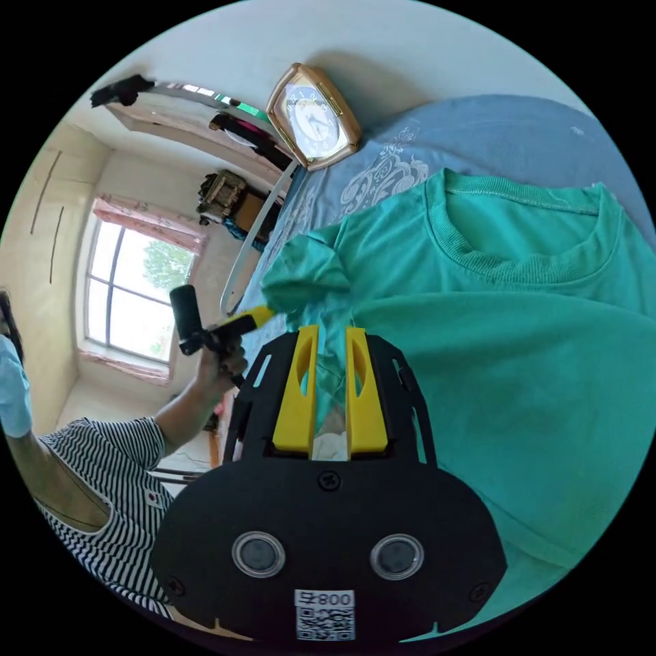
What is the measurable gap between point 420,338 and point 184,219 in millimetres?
4180

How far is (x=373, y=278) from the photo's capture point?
346 millimetres

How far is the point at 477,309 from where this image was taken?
0.612ft

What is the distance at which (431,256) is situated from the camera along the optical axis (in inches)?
10.15

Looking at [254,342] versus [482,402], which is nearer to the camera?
[482,402]

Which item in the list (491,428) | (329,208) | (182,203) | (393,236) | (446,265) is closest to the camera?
(491,428)

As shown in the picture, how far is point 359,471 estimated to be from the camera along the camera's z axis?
0.155ft

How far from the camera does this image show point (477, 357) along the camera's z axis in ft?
0.588

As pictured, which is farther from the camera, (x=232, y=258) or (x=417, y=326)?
(x=232, y=258)

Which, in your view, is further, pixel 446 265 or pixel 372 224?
pixel 372 224

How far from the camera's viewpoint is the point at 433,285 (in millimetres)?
248

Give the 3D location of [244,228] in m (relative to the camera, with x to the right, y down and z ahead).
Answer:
(-1.355, -1.646, 2.566)

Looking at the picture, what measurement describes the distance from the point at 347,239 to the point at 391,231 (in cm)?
12.4

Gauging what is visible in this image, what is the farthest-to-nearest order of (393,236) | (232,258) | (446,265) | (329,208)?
(232,258) > (329,208) > (393,236) > (446,265)

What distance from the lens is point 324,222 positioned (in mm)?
587

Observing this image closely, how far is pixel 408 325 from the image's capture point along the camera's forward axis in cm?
25.4

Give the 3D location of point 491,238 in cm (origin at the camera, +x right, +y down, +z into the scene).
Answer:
(21.9, -13.0, 18.6)

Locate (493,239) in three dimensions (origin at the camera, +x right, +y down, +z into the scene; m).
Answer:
(0.219, -0.128, 0.184)

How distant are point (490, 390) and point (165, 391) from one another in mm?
6020

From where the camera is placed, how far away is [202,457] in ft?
11.401

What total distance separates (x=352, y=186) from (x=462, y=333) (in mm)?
580

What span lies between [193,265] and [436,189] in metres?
4.262

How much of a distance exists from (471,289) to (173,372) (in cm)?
561.0
